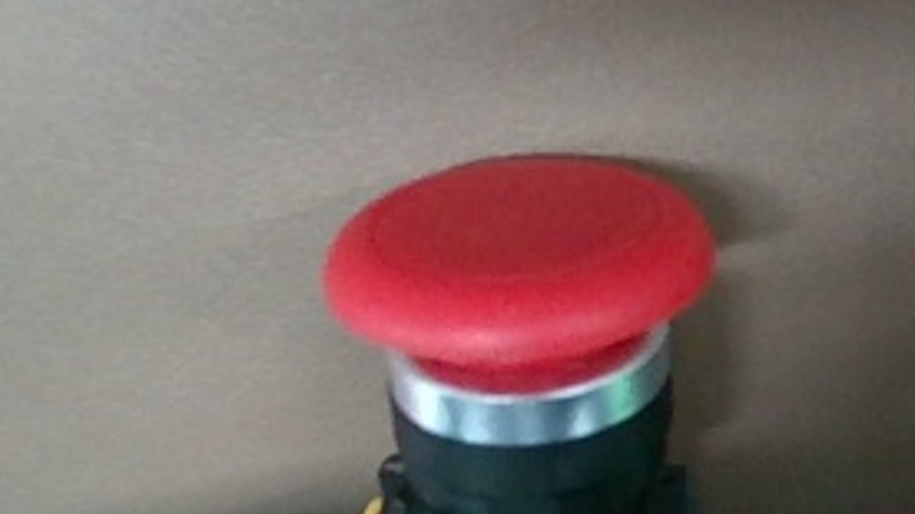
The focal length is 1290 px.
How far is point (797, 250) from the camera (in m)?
0.145
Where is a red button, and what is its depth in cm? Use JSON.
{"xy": [505, 270], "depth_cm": 12.4}
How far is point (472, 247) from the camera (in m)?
0.129
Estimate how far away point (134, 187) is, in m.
0.150
